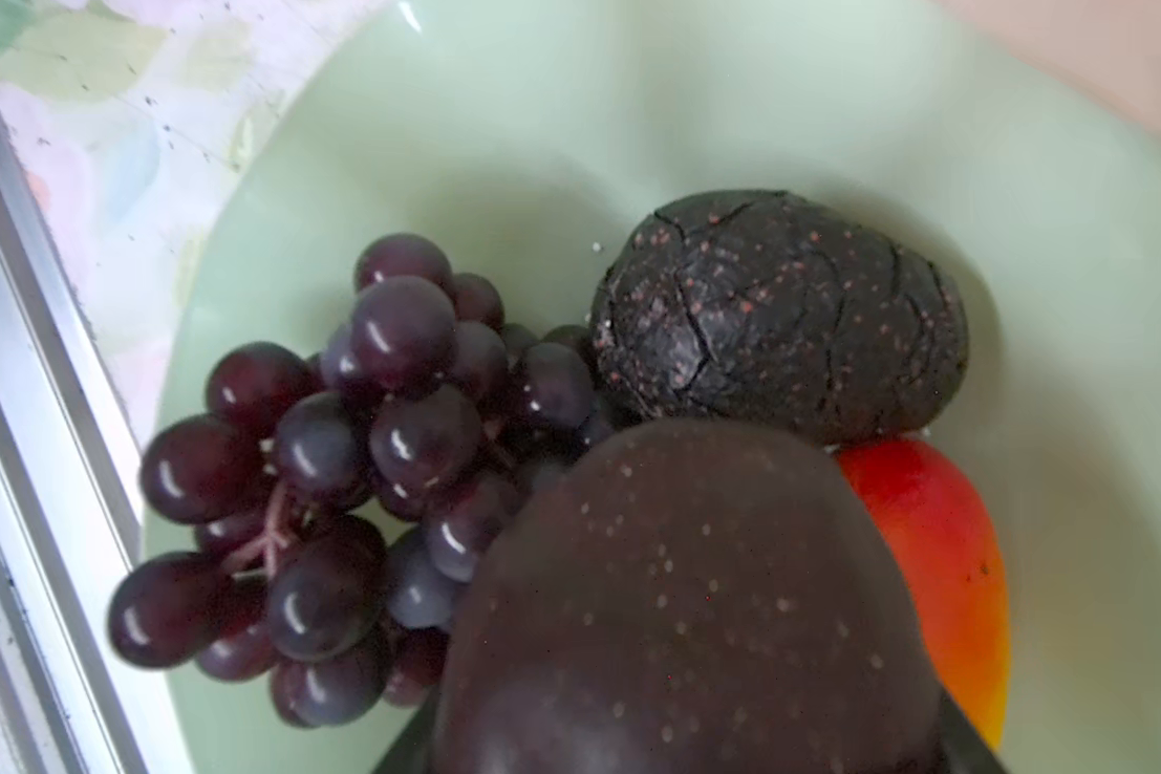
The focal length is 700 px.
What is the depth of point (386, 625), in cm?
13.7
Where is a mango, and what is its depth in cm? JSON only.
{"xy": [942, 566], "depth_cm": 13.4}
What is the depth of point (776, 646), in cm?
6.6
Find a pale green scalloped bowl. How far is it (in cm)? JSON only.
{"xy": [1118, 449], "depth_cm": 14.3}
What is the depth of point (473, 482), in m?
0.129
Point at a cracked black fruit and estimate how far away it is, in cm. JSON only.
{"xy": [779, 318], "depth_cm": 13.3}
